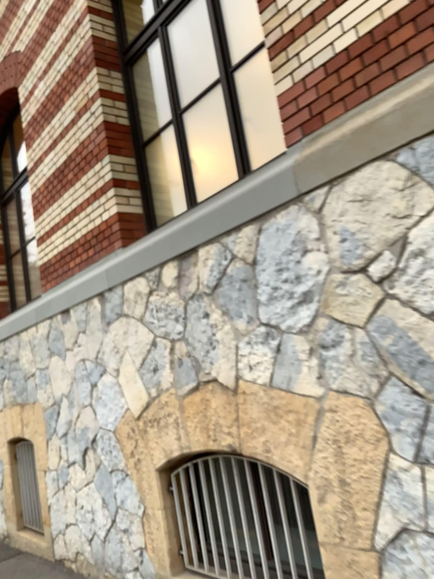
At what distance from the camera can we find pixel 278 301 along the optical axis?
2.41m

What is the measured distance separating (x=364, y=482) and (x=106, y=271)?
2432 millimetres

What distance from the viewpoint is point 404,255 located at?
191 centimetres

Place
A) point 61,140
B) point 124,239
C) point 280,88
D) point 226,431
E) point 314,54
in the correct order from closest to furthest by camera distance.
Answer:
point 314,54 < point 280,88 < point 226,431 < point 124,239 < point 61,140

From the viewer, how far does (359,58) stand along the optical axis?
2.16 metres

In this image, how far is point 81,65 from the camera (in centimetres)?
431

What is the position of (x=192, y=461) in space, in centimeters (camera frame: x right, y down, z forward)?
(-15, 113, 309)

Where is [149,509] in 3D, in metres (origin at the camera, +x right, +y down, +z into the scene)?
(-0.46, 1.54, 3.31)

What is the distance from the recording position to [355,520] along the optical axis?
6.88 feet

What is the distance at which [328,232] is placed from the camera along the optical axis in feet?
7.18

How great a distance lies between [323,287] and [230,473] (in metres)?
1.33

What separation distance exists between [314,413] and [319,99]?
149 cm

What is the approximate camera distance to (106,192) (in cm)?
405

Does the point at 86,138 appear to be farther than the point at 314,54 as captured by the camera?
Yes

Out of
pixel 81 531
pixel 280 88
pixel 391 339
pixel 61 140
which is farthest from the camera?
pixel 61 140

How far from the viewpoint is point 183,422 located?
305 cm

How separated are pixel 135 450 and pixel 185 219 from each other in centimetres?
167

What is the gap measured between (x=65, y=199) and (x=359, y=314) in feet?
10.9

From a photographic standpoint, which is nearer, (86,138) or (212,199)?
(212,199)

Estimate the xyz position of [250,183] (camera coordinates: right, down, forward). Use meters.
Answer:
(0.19, -0.54, 2.61)

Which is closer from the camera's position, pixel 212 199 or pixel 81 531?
pixel 212 199

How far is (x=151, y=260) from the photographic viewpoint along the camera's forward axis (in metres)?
3.29

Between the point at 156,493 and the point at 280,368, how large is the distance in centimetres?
151
